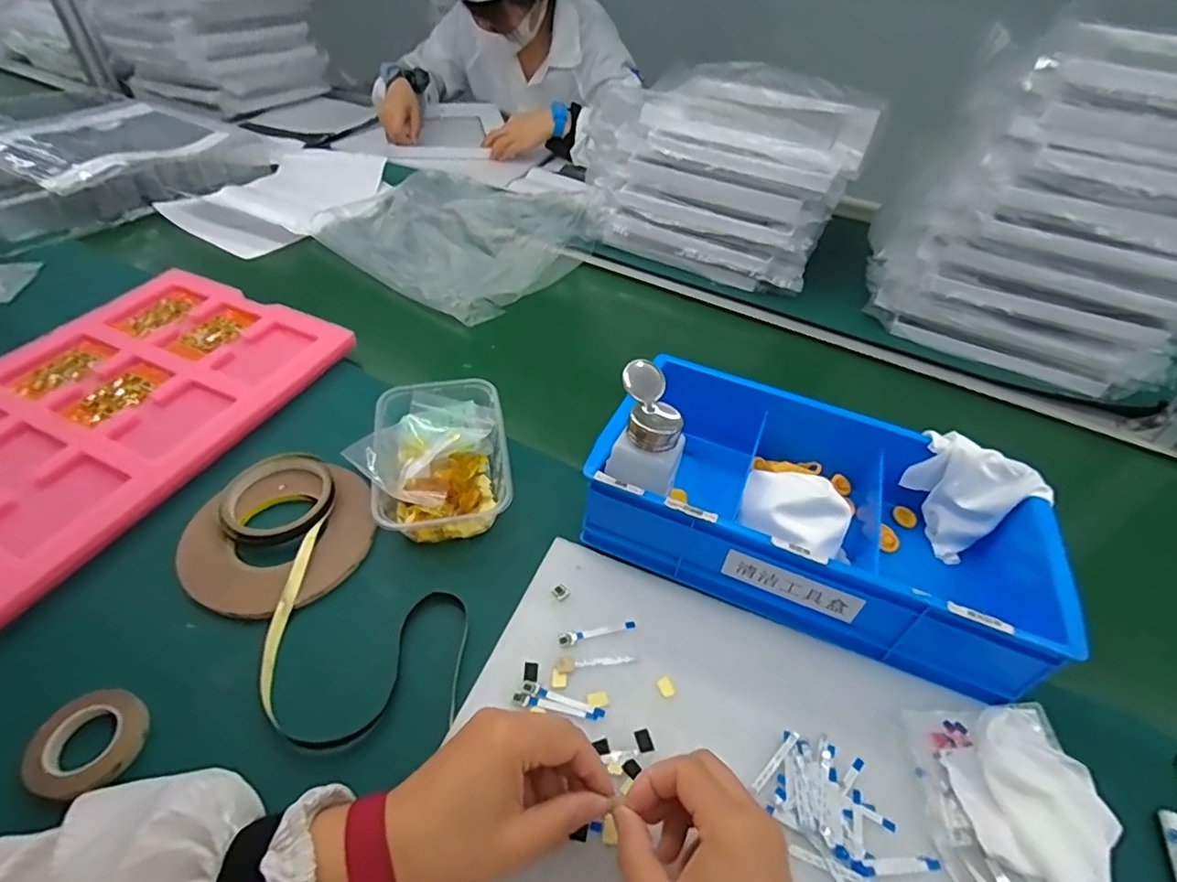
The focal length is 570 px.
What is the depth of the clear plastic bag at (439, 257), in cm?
87.8
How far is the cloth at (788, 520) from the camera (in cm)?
48.4
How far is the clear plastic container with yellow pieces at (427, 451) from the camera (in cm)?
52.3
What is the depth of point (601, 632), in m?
0.43
